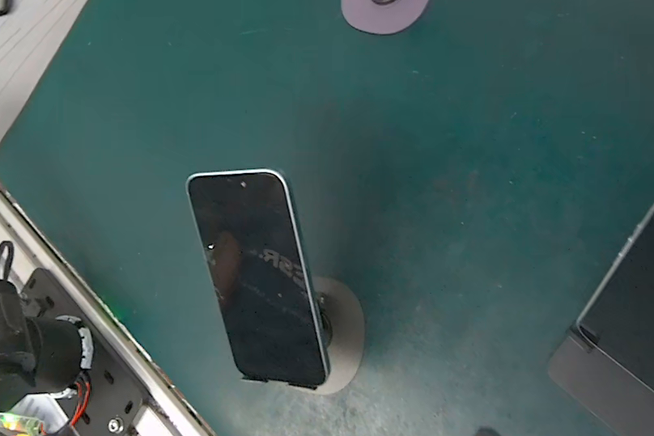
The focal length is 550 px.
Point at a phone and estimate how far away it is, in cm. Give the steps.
Position in the image: (243, 210)
Edge pixels: (232, 171), (289, 382)
Span in pixels = √((289 - 232)² + (382 - 171)²) = 219 px
Physical span ≈ 14.2 cm
Distance from the camera = focal length · physical span / span in pixels = 550 · 14.2 / 219 = 35.7 cm
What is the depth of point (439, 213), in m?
0.418
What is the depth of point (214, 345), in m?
0.472
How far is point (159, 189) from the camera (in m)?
0.551
